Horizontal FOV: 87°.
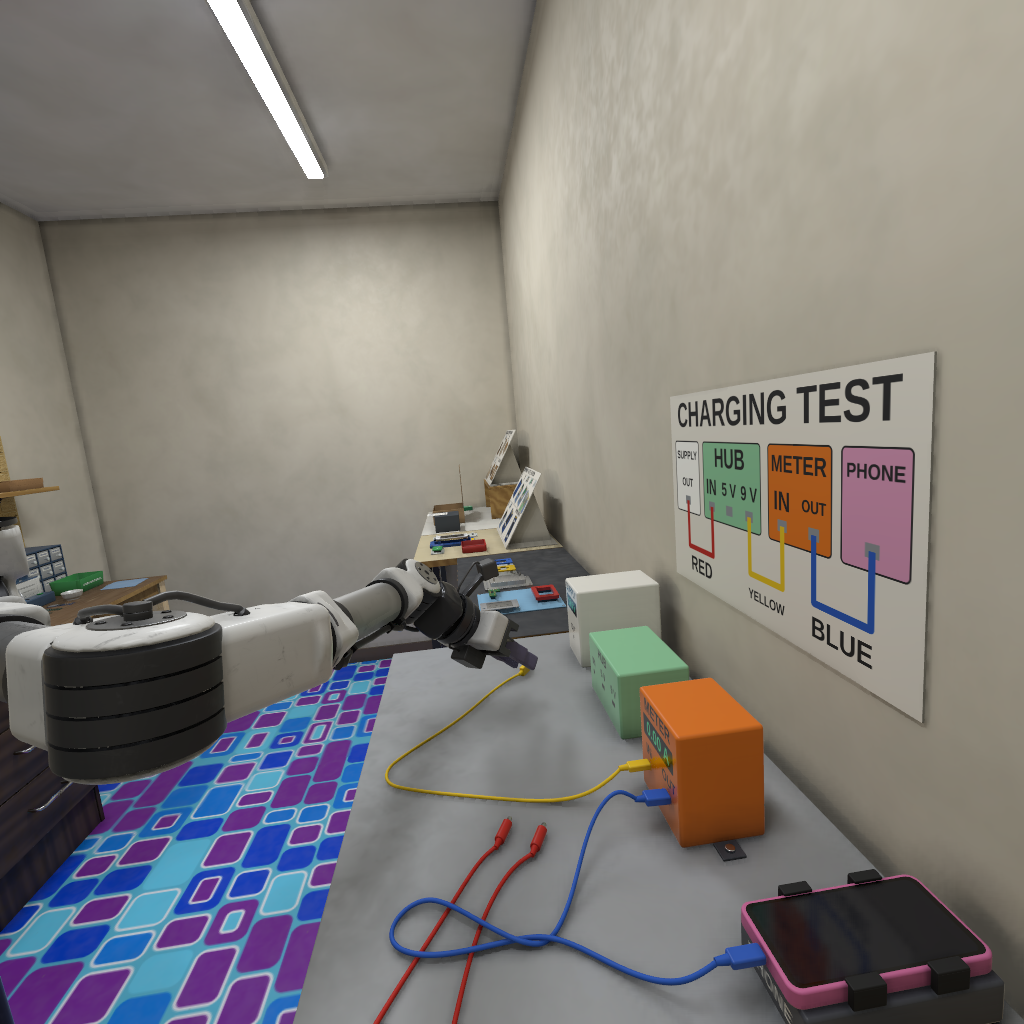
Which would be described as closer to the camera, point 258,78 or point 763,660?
point 763,660

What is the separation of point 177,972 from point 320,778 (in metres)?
0.759

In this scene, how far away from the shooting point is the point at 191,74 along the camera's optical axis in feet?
5.750

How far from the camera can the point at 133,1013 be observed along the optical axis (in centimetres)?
127.0

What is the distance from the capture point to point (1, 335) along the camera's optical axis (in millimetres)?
2406

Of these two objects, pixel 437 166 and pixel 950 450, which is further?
pixel 437 166

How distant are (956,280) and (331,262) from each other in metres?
3.026

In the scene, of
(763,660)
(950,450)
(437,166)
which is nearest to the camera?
(950,450)

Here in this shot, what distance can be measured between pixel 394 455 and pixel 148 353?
136.5cm

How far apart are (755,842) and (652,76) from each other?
1060mm

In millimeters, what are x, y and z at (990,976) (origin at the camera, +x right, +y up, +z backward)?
(327, -318, -369)

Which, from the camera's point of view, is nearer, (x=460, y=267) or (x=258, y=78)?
(x=258, y=78)

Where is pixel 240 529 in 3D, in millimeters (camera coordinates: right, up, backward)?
(-1516, -98, -3015)

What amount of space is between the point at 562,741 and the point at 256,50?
2.034 m

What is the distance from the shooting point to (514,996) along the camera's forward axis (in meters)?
0.415

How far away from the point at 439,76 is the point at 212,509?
233.3 cm

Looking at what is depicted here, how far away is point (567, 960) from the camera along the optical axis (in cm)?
43.9

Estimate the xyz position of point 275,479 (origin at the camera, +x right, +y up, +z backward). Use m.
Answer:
(-1.312, 0.180, -2.997)

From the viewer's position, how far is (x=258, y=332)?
2.880 m

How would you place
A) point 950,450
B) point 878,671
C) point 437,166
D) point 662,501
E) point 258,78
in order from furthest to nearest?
point 437,166 > point 258,78 > point 662,501 > point 878,671 > point 950,450

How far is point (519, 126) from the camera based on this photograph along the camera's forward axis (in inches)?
80.76

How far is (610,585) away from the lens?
963 mm

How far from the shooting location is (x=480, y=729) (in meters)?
0.791
